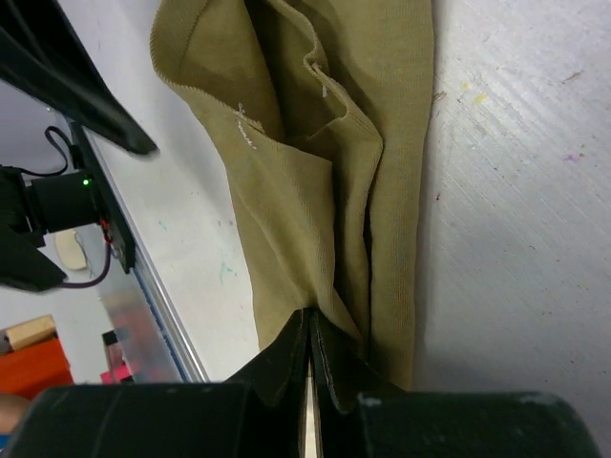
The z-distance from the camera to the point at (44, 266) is 13.6 cm.
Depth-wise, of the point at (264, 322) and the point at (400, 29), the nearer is the point at (400, 29).
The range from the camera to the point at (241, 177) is 11.2 cm.
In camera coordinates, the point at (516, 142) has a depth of 7.6 cm.
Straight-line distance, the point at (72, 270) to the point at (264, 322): 238.0 cm.
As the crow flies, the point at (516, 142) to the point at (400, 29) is 3.5 cm.
